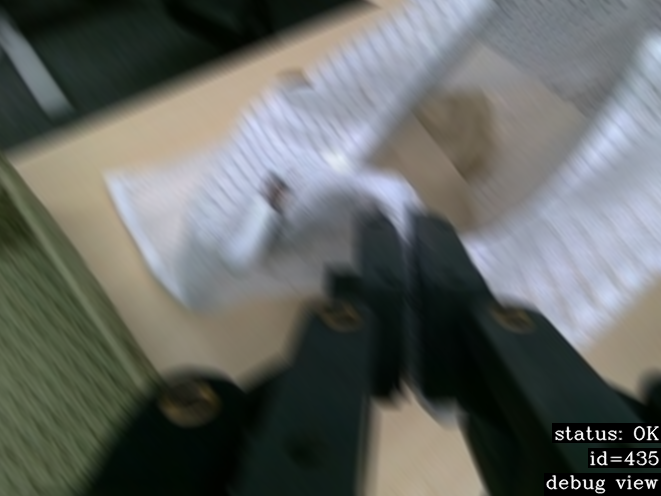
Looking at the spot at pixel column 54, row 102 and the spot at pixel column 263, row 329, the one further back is the spot at pixel column 54, row 102.
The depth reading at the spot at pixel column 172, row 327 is 0.368 meters.
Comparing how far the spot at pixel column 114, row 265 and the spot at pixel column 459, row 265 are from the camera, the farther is the spot at pixel column 114, row 265.
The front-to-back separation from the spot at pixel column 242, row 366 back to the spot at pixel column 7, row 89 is 1.033 meters.
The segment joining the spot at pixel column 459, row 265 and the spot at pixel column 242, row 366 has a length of 0.295 meters.
